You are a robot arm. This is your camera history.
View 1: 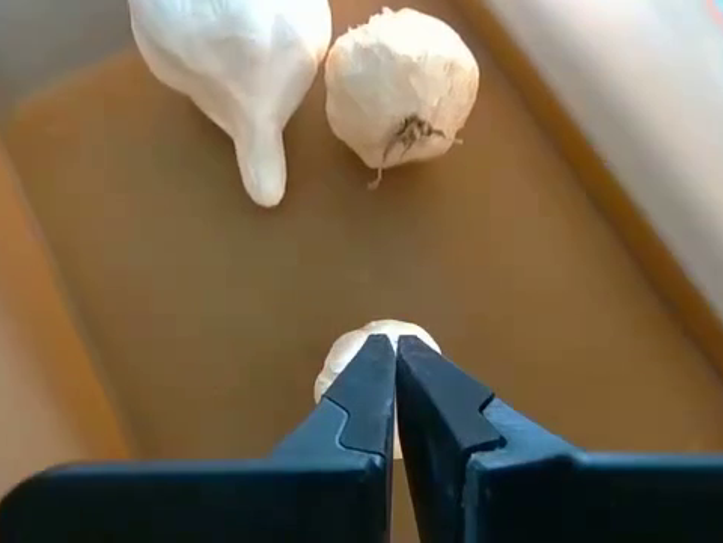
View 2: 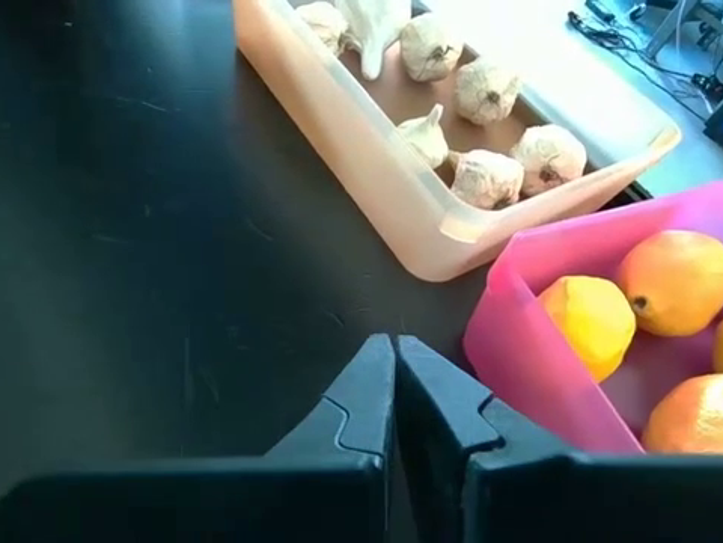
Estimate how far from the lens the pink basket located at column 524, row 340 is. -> 19.2 cm.
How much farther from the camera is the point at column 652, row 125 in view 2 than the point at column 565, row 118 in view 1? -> 13.7 cm.
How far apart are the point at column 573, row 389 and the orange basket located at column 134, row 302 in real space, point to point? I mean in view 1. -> 14.0 cm.
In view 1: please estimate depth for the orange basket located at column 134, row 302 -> 15.3 cm.
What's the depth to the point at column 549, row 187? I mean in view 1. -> 16.8 cm.
